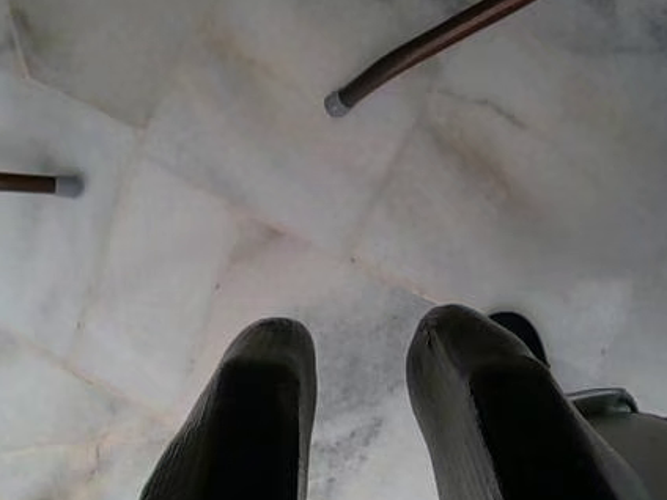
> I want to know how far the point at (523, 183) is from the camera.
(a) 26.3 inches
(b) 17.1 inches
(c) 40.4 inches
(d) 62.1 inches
(a) 26.3 inches
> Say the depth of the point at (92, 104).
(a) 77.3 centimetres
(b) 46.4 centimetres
(a) 77.3 centimetres
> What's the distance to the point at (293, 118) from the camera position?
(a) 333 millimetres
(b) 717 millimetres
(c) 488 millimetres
(b) 717 millimetres
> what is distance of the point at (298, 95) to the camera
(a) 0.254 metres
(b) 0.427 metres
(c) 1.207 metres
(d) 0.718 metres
(d) 0.718 metres
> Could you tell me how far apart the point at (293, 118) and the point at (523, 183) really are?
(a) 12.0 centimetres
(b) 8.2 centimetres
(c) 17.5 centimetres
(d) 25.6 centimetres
(d) 25.6 centimetres
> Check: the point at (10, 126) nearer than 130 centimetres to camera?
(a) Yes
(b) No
(a) Yes
